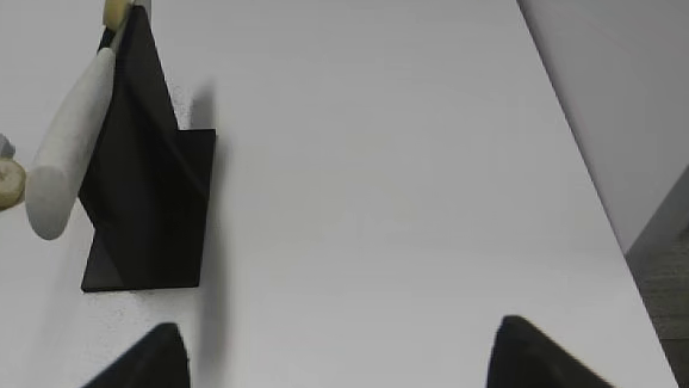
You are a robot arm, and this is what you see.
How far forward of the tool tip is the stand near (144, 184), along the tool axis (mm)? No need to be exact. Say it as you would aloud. two hundred sixty-eight millimetres
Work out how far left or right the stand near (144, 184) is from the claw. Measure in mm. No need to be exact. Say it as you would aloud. left: one hundred twenty-four millimetres
